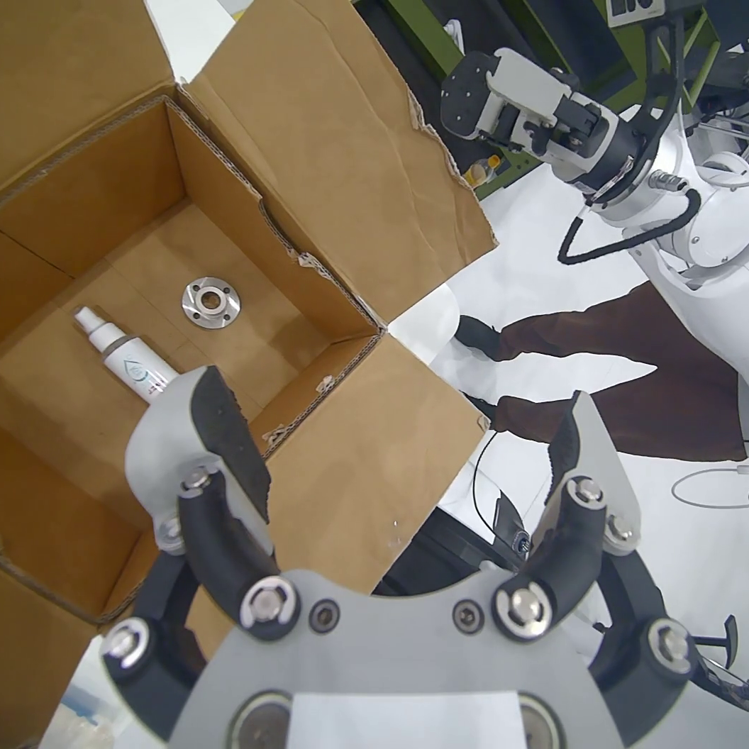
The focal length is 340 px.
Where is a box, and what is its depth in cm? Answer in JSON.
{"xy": [313, 140], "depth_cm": 23.9}
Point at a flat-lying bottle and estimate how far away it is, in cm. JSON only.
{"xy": [125, 357], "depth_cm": 30.5}
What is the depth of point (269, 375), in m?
0.41
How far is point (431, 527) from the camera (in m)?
0.84
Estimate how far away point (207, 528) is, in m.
0.08
